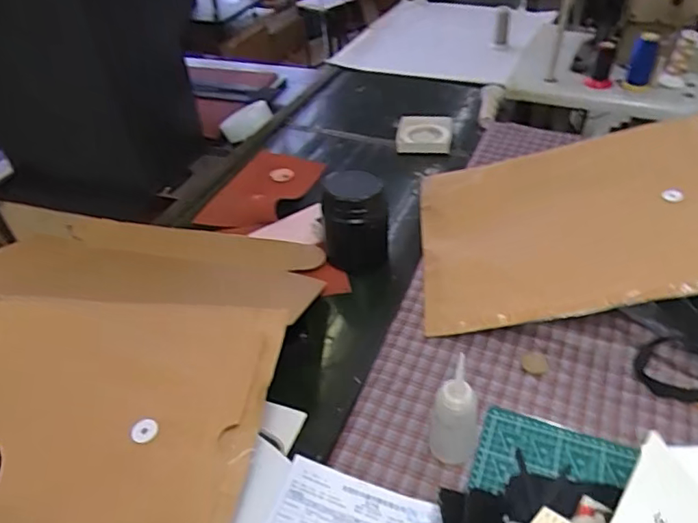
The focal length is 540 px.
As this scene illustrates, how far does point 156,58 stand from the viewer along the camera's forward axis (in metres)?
1.254

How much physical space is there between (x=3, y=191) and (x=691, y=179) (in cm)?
150.2

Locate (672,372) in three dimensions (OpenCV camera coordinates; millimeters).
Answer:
(432, 148, 692)

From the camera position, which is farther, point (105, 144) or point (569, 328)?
point (105, 144)

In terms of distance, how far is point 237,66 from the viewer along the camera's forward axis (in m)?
1.801

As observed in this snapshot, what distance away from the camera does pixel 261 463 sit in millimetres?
634

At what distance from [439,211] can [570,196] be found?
0.754ft

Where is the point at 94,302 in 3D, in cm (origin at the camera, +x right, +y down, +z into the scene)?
(-32.6, 5.3, 72.5)

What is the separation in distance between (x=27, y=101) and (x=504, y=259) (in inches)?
41.98

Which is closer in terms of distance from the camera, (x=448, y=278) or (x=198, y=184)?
(x=448, y=278)

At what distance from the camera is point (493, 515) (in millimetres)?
565

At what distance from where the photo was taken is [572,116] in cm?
142.1

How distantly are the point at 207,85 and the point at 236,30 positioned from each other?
10.42 inches

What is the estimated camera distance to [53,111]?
1.217 m

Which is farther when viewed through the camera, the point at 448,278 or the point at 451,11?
the point at 451,11

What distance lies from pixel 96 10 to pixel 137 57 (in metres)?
0.128

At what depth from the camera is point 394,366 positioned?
2.480 ft

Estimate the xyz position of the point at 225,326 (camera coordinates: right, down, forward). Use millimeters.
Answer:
(-147, 78, 662)

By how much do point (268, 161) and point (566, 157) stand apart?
639 millimetres

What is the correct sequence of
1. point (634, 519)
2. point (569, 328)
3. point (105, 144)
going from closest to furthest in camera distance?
point (634, 519) < point (569, 328) < point (105, 144)

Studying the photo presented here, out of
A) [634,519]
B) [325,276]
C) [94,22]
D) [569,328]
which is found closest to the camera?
[634,519]

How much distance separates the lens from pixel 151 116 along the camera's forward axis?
1.298 m

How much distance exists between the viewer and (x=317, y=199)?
105.4 centimetres
